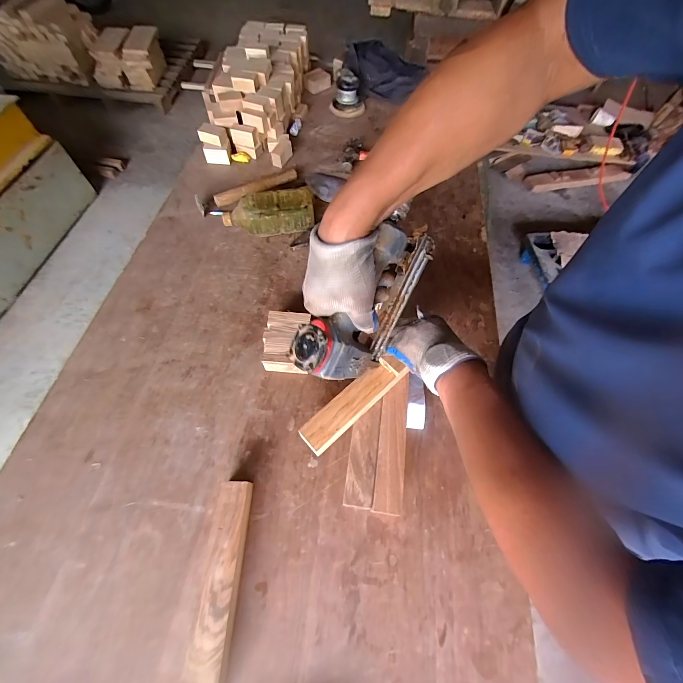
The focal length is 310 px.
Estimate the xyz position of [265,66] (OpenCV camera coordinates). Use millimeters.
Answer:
(-216, -782, 883)

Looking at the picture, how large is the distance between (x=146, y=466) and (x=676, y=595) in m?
0.600

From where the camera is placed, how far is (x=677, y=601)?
0.515 ft

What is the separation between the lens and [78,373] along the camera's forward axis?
0.563 meters

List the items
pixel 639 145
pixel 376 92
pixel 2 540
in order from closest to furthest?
pixel 2 540 < pixel 376 92 < pixel 639 145

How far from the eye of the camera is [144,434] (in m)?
0.528

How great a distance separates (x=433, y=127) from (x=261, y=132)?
76.2 centimetres

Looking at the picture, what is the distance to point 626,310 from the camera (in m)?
0.200

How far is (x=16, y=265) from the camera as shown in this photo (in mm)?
1425

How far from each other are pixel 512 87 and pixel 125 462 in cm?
68.7

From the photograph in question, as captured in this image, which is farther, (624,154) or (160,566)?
(624,154)

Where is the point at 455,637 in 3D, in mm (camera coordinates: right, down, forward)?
(153, 398, 418)

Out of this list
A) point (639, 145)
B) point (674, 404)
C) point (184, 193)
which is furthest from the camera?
point (639, 145)

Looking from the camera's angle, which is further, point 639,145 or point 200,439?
point 639,145

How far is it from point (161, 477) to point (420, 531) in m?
0.417

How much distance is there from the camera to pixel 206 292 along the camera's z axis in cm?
67.4

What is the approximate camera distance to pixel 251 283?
69.2 centimetres

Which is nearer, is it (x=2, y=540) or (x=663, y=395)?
(x=663, y=395)

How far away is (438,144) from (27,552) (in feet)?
2.390

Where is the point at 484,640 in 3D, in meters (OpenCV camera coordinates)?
(0.191, 0.399, 0.415)

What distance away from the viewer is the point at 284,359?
56.2cm

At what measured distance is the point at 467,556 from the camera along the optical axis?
0.463 m

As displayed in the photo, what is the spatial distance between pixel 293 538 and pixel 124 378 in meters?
0.412
